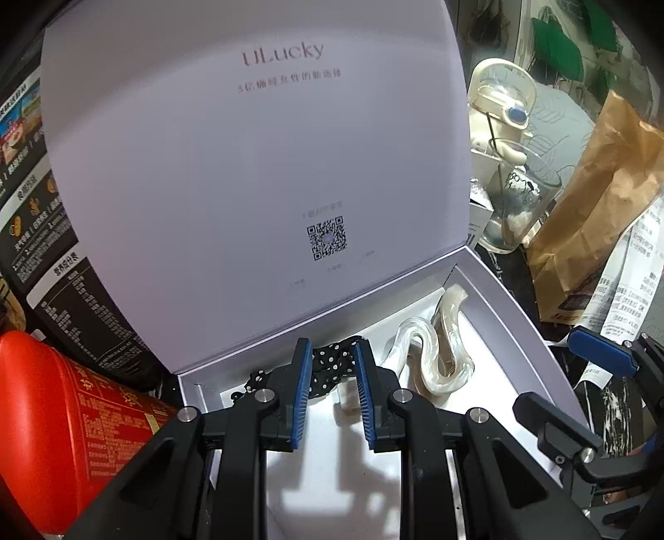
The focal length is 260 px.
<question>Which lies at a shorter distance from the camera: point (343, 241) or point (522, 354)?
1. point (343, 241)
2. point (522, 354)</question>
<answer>1.</answer>
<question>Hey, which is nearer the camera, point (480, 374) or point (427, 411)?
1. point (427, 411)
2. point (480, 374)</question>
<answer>1.</answer>
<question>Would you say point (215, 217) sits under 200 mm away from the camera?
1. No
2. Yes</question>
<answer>2.</answer>
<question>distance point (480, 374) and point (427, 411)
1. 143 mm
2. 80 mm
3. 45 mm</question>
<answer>1.</answer>
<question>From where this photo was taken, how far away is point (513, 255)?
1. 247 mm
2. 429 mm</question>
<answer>1.</answer>
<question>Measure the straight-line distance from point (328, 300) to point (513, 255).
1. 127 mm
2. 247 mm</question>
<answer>2.</answer>
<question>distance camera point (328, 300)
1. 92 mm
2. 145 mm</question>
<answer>2.</answer>
